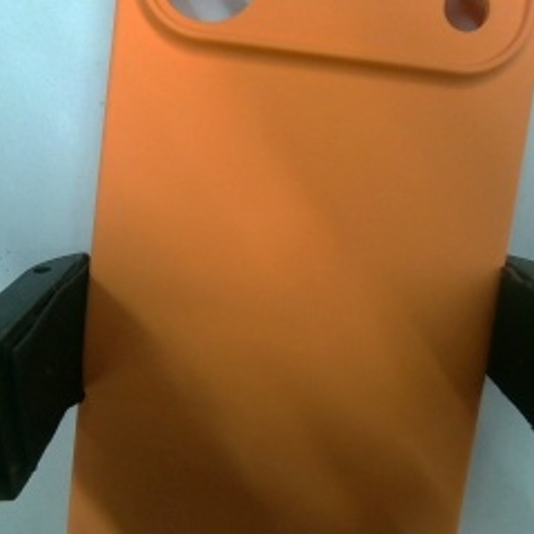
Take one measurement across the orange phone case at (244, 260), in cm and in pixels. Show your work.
Actual size ≈ 6.6 cm
Edges: (95, 247), (494, 282)
Apparent size = √((494 − 95)² + (282 − 247)²) = 401 px
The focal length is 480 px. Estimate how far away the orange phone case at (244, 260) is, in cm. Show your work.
Distance = focal length × actual size ÷ apparent size = 480 × 6.6 ÷ 401 = 7.9 cm
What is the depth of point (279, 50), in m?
0.074
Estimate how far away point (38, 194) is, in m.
0.093
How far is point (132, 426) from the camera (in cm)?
8.2
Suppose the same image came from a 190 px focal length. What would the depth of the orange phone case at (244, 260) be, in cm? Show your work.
Distance = focal length × actual size ÷ apparent size = 190 × 6.6 ÷ 401 = 3.1 cm
